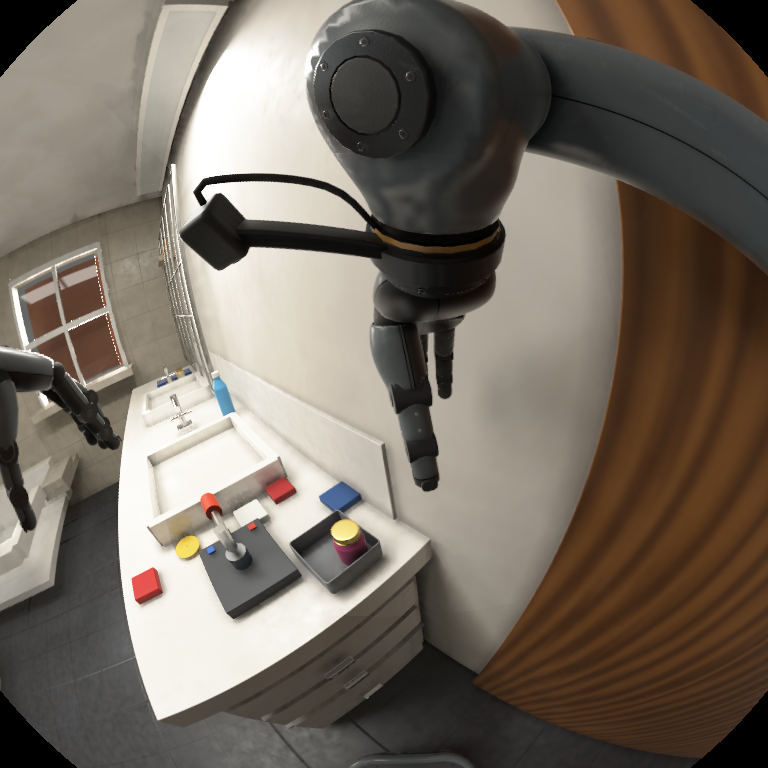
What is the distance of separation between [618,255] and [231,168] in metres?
0.935

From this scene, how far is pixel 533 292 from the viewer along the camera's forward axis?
0.256 meters

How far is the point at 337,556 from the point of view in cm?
54.6

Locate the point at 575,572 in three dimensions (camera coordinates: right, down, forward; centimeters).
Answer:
(23.9, 23.6, 26.2)

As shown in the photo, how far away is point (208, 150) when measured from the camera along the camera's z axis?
71.7 cm

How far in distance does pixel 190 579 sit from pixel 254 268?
0.798m

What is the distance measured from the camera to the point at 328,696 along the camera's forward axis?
0.494 m

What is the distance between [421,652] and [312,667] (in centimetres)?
80.4

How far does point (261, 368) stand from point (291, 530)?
0.537m

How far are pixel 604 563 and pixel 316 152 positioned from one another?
2.333 ft

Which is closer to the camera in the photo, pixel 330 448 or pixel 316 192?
pixel 316 192

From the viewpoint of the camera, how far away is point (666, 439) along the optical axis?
0.159 m

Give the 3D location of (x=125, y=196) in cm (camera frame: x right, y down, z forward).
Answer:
(-231.6, -168.0, 153.5)

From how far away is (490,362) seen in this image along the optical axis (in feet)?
1.063

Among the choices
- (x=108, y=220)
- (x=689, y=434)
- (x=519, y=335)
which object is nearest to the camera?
(x=689, y=434)

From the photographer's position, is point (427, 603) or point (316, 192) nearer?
point (316, 192)

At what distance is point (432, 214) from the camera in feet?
0.289

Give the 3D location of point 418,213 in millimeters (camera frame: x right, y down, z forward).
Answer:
(12, -58, 89)

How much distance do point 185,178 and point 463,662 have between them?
263.0 centimetres

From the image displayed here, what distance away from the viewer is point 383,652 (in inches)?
24.59

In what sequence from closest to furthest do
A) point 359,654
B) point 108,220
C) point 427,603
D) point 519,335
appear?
point 519,335
point 359,654
point 427,603
point 108,220

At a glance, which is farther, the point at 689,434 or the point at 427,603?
the point at 427,603

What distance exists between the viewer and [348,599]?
45.1cm
